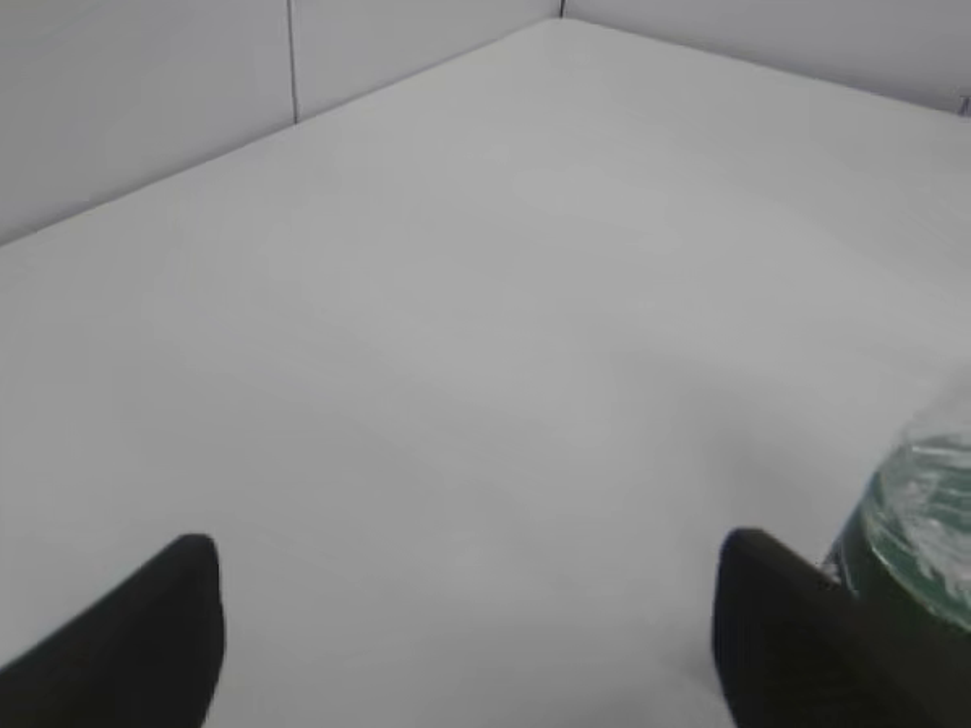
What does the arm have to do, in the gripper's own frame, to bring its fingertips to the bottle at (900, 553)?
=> The gripper should go 11.2 centimeters right, 4.5 centimeters down and 7.6 centimeters forward.
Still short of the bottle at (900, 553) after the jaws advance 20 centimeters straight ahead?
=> No.
